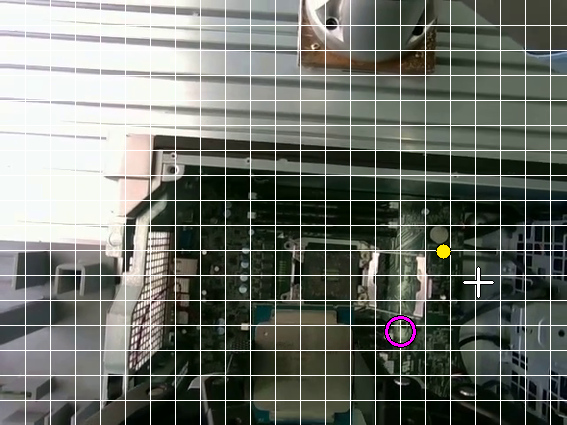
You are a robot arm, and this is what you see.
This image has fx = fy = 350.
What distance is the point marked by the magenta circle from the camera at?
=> Around 15 in.
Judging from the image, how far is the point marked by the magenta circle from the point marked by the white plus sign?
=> Around 4 in.
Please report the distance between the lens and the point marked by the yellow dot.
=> Around 15 in.
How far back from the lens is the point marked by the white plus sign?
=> Around 15 in.
